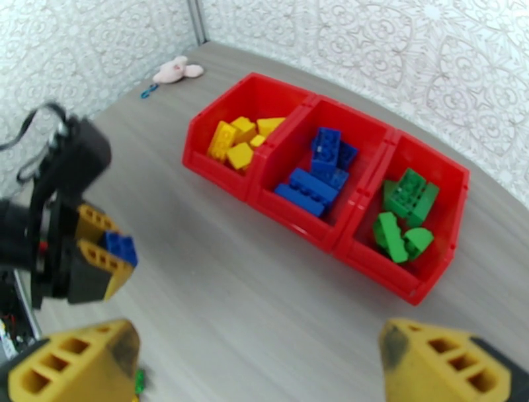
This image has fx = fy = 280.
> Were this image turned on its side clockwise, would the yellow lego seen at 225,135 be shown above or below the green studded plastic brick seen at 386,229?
Above.
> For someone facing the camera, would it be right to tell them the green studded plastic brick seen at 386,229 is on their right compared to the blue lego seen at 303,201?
No.
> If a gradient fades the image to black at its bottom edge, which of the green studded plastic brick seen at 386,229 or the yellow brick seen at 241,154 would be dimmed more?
The green studded plastic brick.
